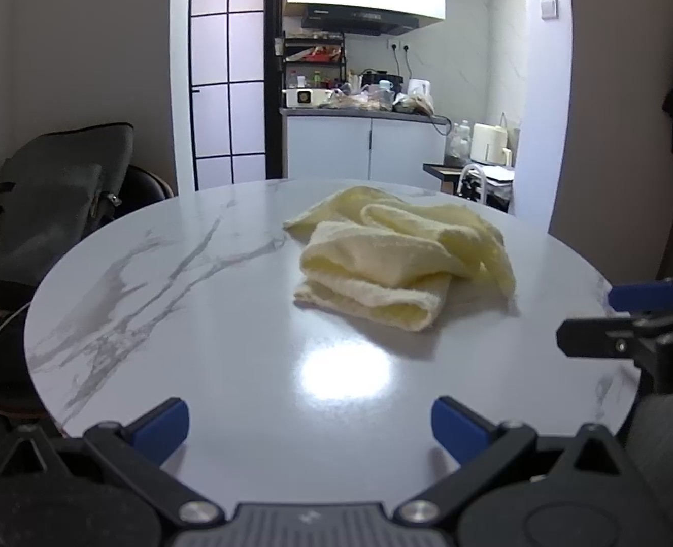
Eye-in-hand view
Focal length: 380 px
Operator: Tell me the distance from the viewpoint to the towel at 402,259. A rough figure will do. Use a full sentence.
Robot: From the viewpoint of this photo, the towel at 402,259 is 246 millimetres away.
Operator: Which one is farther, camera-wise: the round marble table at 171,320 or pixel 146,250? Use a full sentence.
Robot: Between the round marble table at 171,320 and pixel 146,250, the more distant from the lens is pixel 146,250.
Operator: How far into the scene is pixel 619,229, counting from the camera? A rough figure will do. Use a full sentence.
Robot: By my estimate, pixel 619,229 is 1200 millimetres from the camera.
